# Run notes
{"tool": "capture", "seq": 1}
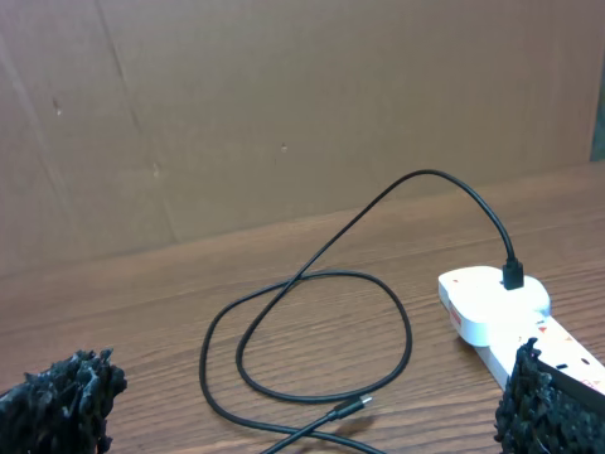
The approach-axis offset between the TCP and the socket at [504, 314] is 170 mm.
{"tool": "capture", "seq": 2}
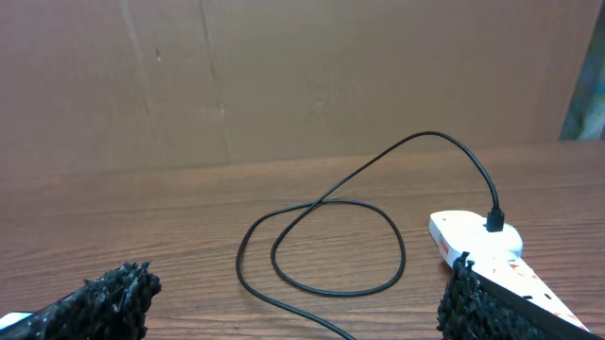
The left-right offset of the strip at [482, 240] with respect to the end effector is 172 mm to the right.
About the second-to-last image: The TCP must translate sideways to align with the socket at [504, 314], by 138 mm to the right.
